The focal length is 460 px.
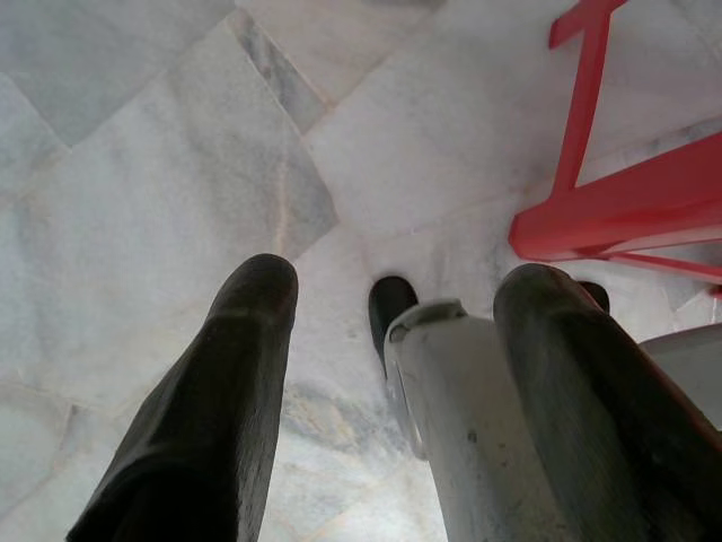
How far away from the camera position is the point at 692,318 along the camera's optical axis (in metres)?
0.646

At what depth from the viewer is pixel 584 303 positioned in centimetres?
8.4

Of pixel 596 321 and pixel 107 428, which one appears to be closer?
pixel 596 321

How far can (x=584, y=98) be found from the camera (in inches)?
20.29

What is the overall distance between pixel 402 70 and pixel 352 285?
0.311 metres

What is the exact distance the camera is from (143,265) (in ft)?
2.197

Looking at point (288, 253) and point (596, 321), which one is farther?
point (288, 253)

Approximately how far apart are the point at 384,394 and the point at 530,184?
1.188 feet

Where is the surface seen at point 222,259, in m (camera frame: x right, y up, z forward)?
(-0.201, 0.018, 0.664)

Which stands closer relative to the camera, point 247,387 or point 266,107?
point 247,387

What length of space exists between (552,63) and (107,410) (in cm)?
81.2

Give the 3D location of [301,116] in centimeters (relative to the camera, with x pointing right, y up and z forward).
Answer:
(-8.6, 22.0, 65.2)

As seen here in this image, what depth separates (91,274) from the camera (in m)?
0.673

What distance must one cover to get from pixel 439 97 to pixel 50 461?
78.0 cm

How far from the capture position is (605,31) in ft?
1.656

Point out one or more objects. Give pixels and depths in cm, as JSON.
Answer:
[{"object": "floor", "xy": [134, 169], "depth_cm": 66.6}]

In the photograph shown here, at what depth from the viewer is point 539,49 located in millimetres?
638

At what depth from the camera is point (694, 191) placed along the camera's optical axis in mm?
325
